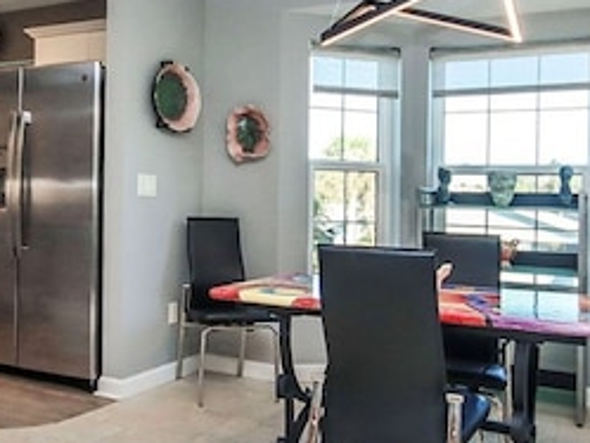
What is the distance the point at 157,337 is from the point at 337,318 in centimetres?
232

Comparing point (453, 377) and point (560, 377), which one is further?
point (560, 377)

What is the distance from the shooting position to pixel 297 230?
4.42 meters

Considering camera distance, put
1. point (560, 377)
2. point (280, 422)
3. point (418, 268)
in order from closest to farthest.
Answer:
point (418, 268), point (280, 422), point (560, 377)

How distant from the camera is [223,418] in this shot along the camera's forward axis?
11.7ft

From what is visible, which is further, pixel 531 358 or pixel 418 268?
pixel 531 358

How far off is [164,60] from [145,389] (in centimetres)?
189

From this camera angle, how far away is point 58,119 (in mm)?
3982

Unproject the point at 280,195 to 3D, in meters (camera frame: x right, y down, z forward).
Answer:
(-0.11, -0.16, 4.38)

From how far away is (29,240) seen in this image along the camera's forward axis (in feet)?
13.3

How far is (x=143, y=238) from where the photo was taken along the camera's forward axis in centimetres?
399

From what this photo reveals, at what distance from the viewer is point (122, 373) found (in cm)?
386

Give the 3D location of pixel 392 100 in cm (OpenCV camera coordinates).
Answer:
(58, -76, 465)

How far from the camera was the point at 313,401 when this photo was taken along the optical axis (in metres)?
2.12

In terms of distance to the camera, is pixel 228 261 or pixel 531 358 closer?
pixel 531 358

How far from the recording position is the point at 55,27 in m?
4.58

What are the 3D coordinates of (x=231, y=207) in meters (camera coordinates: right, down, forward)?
(-0.42, -0.09, 4.48)

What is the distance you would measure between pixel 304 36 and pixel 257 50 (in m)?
0.30

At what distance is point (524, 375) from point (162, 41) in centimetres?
270

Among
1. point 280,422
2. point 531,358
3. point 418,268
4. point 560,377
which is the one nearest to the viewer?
point 418,268

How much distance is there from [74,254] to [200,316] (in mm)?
800

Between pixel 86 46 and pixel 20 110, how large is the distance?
682mm

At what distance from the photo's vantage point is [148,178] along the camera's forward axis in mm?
4004
